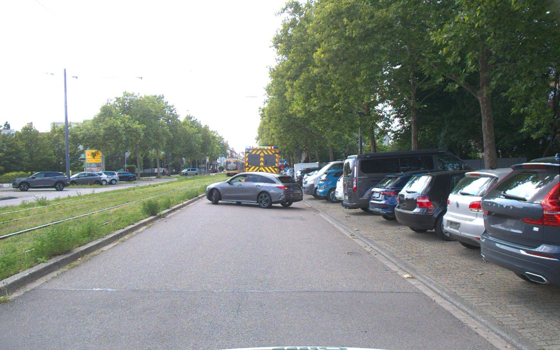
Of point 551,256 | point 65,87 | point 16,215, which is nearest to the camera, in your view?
point 551,256

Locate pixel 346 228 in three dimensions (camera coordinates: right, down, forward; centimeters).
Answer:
(169, 149, 1294)

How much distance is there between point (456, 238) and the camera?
8596 millimetres

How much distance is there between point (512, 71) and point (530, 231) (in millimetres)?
12500

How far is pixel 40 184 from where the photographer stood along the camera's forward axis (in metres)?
39.0

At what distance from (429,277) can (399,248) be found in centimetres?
246

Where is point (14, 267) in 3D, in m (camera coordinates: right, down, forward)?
(-3.73, 1.26, 6.50)

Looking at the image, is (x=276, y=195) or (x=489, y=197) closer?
(x=489, y=197)

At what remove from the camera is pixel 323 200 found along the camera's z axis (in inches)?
945

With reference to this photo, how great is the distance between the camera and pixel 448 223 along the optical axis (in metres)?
8.50

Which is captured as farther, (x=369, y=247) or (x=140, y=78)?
(x=140, y=78)

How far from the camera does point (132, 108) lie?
2881 inches

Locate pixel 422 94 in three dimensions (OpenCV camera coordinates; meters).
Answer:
(9.50, -5.08, 32.44)

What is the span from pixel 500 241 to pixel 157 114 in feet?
234

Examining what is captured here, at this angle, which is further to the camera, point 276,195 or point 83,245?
point 276,195

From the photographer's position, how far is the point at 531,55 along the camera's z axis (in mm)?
14361

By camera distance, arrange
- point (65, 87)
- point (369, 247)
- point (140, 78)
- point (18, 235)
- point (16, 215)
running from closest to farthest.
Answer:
point (369, 247) → point (18, 235) → point (16, 215) → point (140, 78) → point (65, 87)

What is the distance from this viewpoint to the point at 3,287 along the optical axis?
572 centimetres

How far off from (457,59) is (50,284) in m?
12.3

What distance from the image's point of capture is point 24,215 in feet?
50.4

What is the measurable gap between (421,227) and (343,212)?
7191mm

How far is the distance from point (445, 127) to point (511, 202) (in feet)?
76.4

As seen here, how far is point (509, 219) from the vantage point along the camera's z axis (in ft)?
18.2
